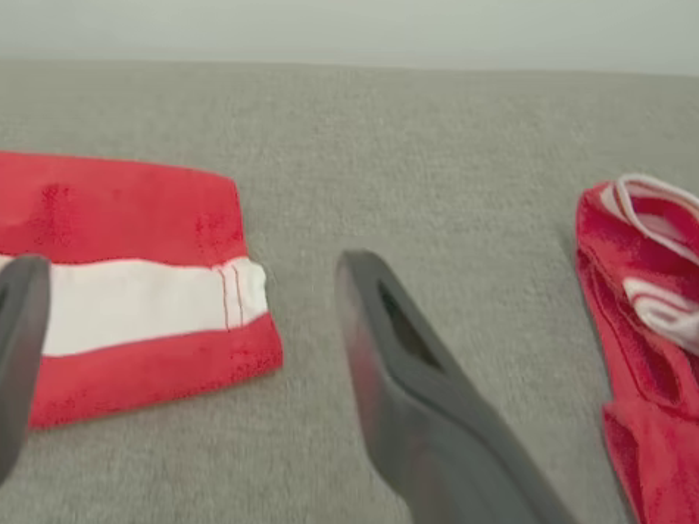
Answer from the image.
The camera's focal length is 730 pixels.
The depth of the point at [604, 128] is 39.1 centimeters.
The camera depth at the point at [177, 53] is 57.7 centimeters.
From the viewpoint of this photo, the point at [601, 330] is 27.3 centimeters away.
The estimated depth of the point at [258, 215] from the camera is 30.4 centimeters.
The camera sees the point at [8, 21] at a depth of 55.5 centimeters.
In camera coordinates, the point at [119, 209] has a depth of 27.2 centimeters.
The real-world distance between the point at [601, 330] and the point at [258, 215] is approximately 13.6 centimeters.
The Euclidean distance from the point at [119, 209] to the point at [172, 289] measures 4.4 centimeters.
